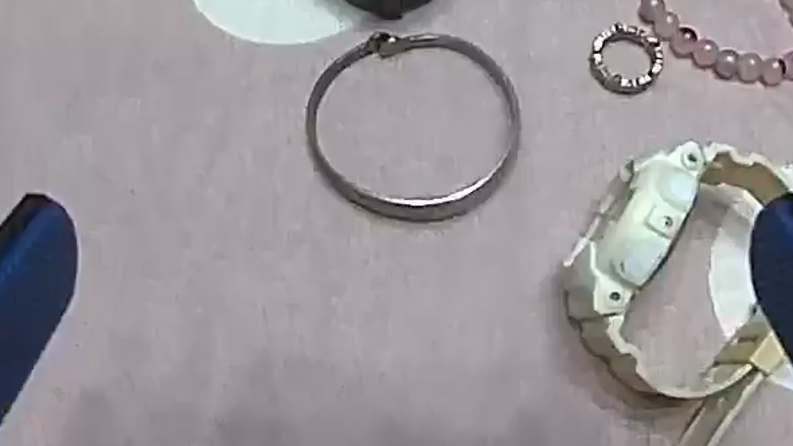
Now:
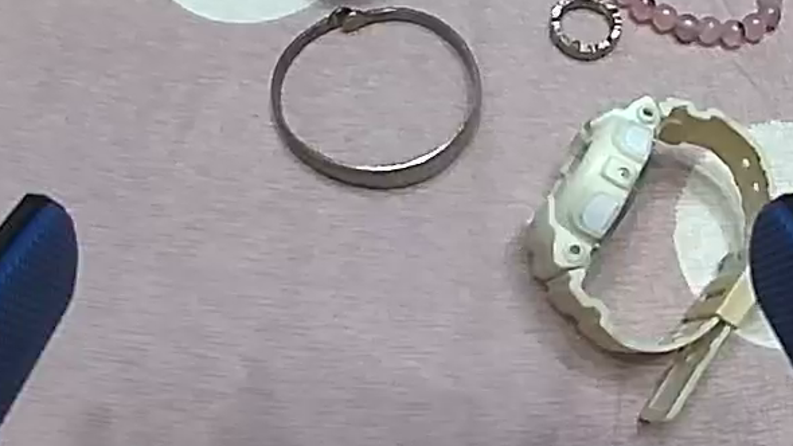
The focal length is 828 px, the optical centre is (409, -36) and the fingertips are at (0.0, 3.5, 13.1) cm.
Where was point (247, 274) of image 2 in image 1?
[277, 307]
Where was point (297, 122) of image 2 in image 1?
[332, 151]
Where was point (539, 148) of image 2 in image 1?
[576, 185]
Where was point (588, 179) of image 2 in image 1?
[632, 226]
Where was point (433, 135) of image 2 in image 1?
[470, 168]
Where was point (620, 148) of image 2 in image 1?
[664, 196]
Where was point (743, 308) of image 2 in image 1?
[775, 354]
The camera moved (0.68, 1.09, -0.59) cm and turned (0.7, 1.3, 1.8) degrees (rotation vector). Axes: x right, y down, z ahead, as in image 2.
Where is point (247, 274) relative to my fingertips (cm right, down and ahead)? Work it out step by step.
Same point in image 1: (277, 307)
Lens distortion: too large to triangulate
Estimated depth ≈ 20.6 cm
Right of the camera ≈ -4.3 cm
Down from the camera ≈ 8.3 cm
From the fingertips = (right, down, depth) - fingertips = (-4.3, 8.3, 20.6) - (0.0, 3.5, 13.1) = (-4.3, 4.8, 7.5) cm
Is that point where the fingertips would close? no
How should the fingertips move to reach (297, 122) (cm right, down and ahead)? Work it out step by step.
Same point in image 1: (332, 151)
Lens distortion: small
Corrected for the turn = (332, 151) rotated by (-0.7, -1.3, -1.8) degrees = (319, 165)
Shift in y = 165 - 122 = 43 px
Pixels from centre = 165 - (-36) = 201 px
Depth = (focal length × move down - pixels from centre × move ahead) / shift = (828 × 1.09 - 201 × (-0.59)) / 43 = (902.52 - (-118.59)) / 43 = 1021.11 / 43 = 23.7 cm
Right of the camera = (x - centre x) × depth / focal length = (297 - 409) × 23.7 / 828 = -3.2 cm
Down from the camera = (y - centre y) × depth / focal length = (122 - (-36)) × 23.7 / 828 = 4.5 cm
From the fingertips = (right, down, depth) - fingertips = (-3.2, 4.5, 23.7) - (0.0, 3.5, 13.1) = (-3.2, 1.0, 10.6) cm
Is that point where the fingertips would close? no
